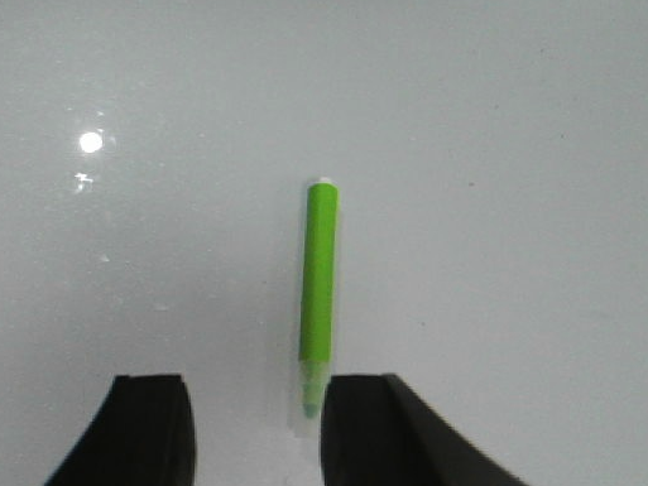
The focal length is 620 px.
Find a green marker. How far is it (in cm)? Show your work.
Pixel: (324, 195)
Endpoints: (311, 417), (323, 180)
Apparent size = sqrt((323 - 311)^2 + (417 - 180)^2) = 237 px
Real size ≈ 12.3 cm
Distance = focal length * real size / apparent size = 620 * 12.3 / 237 = 32.2 cm
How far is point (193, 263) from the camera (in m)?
0.331
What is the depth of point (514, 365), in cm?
31.5
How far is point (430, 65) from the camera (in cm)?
37.1
